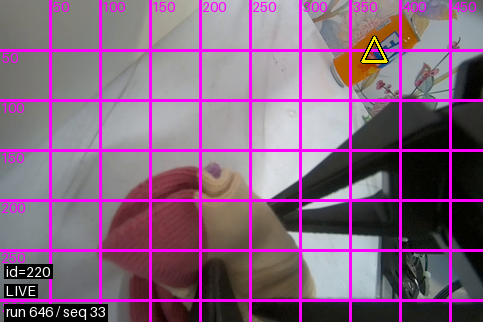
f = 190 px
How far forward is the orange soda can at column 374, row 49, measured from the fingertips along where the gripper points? Approximately 12.2 inches.
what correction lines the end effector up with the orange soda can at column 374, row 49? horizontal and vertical It needs 11.0 inches right and 4.2 inches up.
